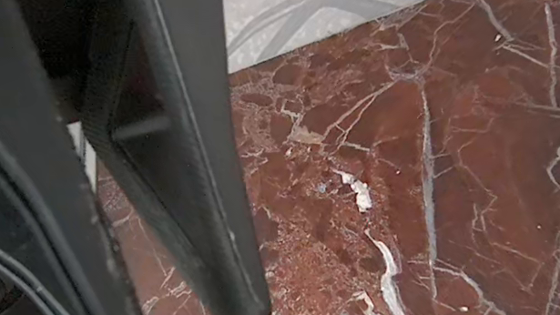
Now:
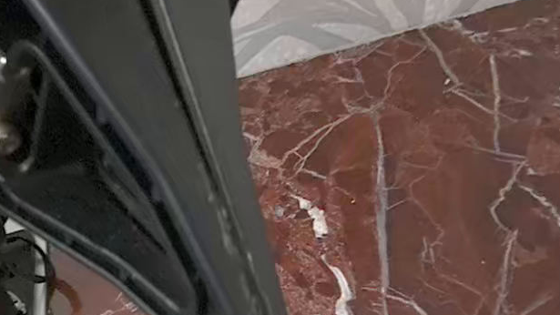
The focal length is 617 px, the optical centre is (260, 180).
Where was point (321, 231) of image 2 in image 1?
[365, 205]
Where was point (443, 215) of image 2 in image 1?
[495, 180]
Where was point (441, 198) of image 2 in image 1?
[492, 161]
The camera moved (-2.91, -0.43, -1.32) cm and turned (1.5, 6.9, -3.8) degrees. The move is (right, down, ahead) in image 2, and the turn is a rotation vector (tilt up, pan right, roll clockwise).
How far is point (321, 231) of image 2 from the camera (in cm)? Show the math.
In image 1: (365, 205)
Lens distortion: small
Without the rotation = (365, 205) rotated by (-1.5, -6.9, 3.8) degrees = (287, 225)
Shift in x = 287 − 321 = -34 px
Pixels from centre = 287 − 260 = 27 px
Depth = (focal length × move right − pixels from centre × move ahead) ÷ shift = (617 × (-2.91) − 27 × (-1.32)) ÷ (-34) = (-1795.47 − (-35.64)) ÷ (-34) = -1759.83 ÷ (-34) = 51.8 cm
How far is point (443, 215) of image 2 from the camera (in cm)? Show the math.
In image 1: (495, 180)
Lens distortion: small
Without the rotation = (495, 180) rotated by (-1.5, -6.9, 3.8) degrees = (412, 208)
Shift in x = 412 − 443 = -31 px
Pixels from centre = 412 − 260 = 152 px
Depth = (focal length × move right − pixels from centre × move ahead) ÷ shift = (617 × (-2.91) − 152 × (-1.32)) ÷ (-31) = (-1795.47 − (-200.64)) ÷ (-31) = -1594.83 ÷ (-31) = 51.4 cm
